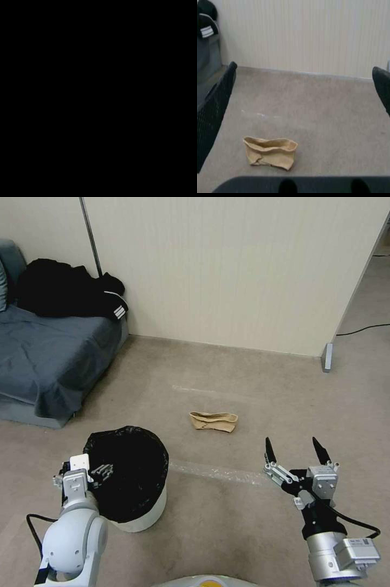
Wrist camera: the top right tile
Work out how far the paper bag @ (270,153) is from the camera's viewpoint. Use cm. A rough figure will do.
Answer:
The depth is 59 centimeters.
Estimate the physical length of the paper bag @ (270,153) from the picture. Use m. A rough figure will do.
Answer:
Maybe 0.19 meters.
